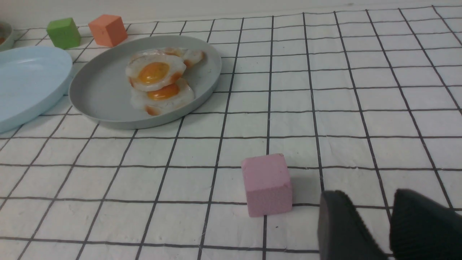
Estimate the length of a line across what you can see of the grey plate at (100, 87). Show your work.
True span ≈ 18.3 cm
Edge pixels: (70, 101), (221, 64)
Apparent span = √((221 − 70)² + (101 − 64)²) = 155 px
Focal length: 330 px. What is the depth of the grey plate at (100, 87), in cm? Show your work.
Distance from the camera = focal length × true span / apparent span = 330 × 18.3 / 155 = 39.0 cm
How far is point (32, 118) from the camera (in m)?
0.389
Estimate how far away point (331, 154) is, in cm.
30.6
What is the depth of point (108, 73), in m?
0.445
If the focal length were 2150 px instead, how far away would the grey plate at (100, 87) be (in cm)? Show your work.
Distance from the camera = focal length × true span / apparent span = 2150 × 18.3 / 155 = 253.8 cm
